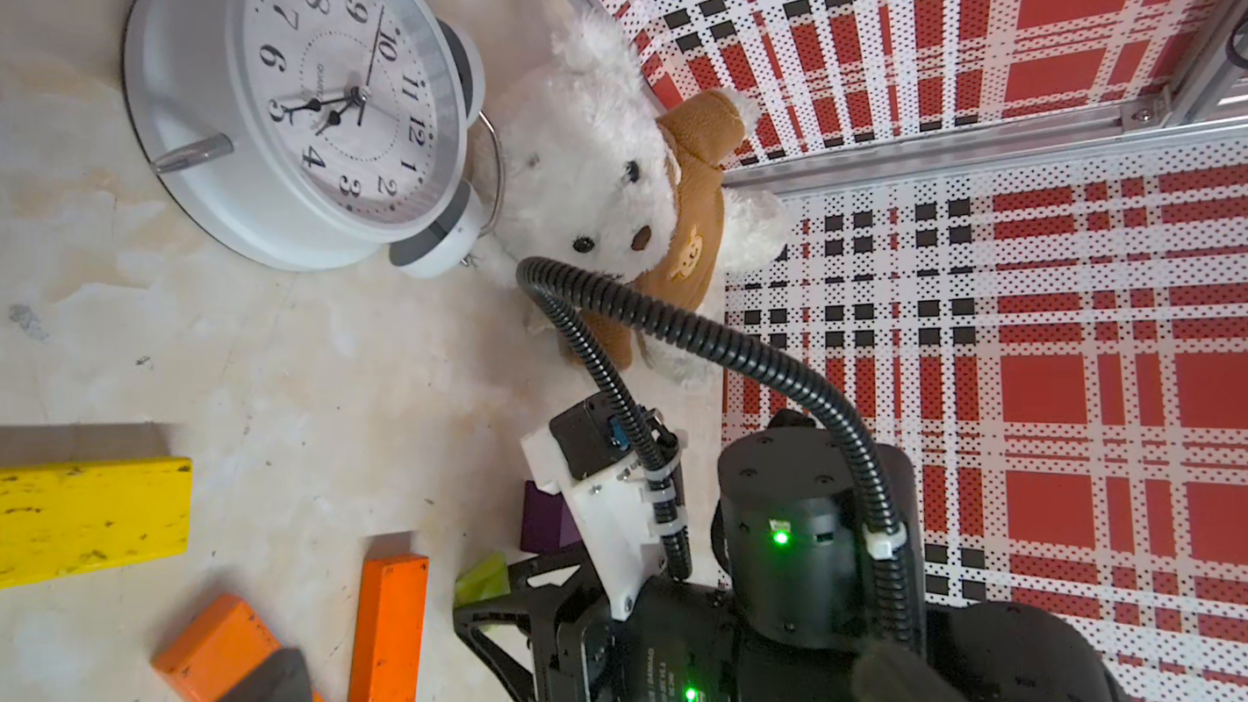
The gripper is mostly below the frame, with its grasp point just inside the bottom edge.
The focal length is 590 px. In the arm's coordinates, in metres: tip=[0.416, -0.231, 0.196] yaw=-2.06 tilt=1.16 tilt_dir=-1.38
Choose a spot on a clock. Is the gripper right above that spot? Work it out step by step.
Clock: at (302, 84)
Spot straight below the gripper: (97, 572)
Error right in the picture ≈ 0.029 m
Error up in the picture ≈ 0.149 m
Picture right, in the arm's axes = (cos(yaw), sin(yaw)) = (cos(-2.06), sin(-2.06)) = (-0.470, -0.883)
Picture up, in the arm's axes = (-sin(yaw), cos(yaw)) = (0.883, -0.470)
Move = error right · picture right + error up · picture up = 0.029 · (-0.470, -0.883) + 0.149 · (0.883, -0.470) = (0.118, -0.096) m
Goal = tip + move = (0.416, -0.231) + (0.118, -0.096) = (0.534, -0.327) m
Distance to move = √(0.118² + (-0.096)²) = 0.152 m
Lined up (within 0.02 m)? 0.152 ≥ 0.02, so no
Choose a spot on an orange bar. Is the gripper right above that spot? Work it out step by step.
Orange bar: at (395, 578)
Spot straight below the gripper: (97, 572)
Error right in the picture ≈ 0.117 m
Error up in the picture ≈ -0.023 m
Picture right, in the arm's axes = (cos(yaw), sin(yaw)) = (cos(-2.06), sin(-2.06)) = (-0.470, -0.883)
Picture up, in the arm's axes = (-sin(yaw), cos(yaw)) = (0.883, -0.470)
Move = error right · picture right + error up · picture up = 0.117 · (-0.470, -0.883) + (-0.023) · (0.883, -0.470) = (-0.075, -0.093) m
Goal = tip + move = (0.416, -0.231) + (-0.075, -0.093) = (0.341, -0.324) m
Distance to move = √((-0.075)² + (-0.093)²) = 0.119 m
Lined up (within 0.02 m)? 0.119 ≥ 0.02, so no
